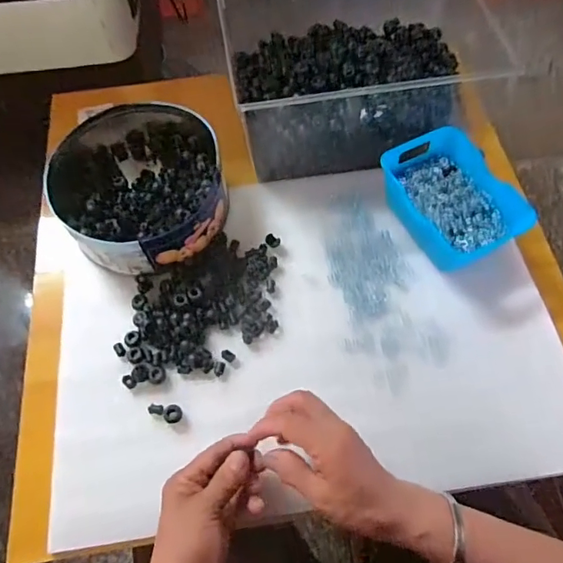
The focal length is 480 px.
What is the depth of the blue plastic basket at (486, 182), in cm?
54.1
